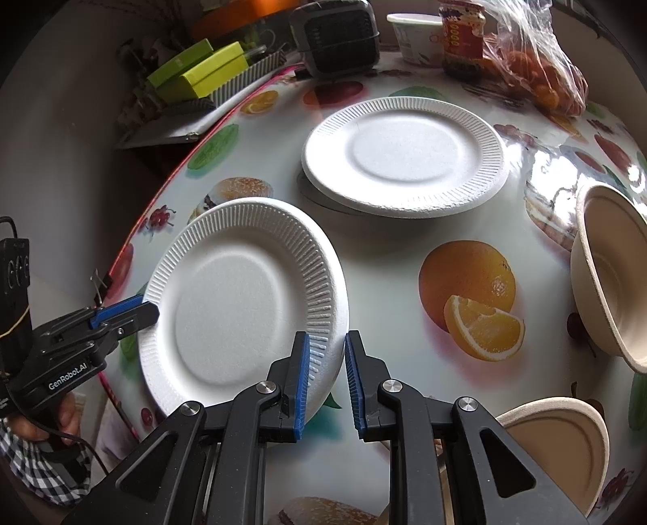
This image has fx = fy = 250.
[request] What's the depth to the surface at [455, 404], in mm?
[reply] Roughly 65 millimetres.
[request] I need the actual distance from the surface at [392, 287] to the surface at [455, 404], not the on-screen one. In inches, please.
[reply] Best guess: 3 inches.
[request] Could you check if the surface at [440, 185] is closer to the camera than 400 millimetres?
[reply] yes
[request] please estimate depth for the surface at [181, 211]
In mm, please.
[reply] Looks like 240 millimetres.
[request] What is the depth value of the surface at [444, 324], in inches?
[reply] Its depth is about 5 inches.
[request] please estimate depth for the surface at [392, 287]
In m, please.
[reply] Looks like 0.15 metres.
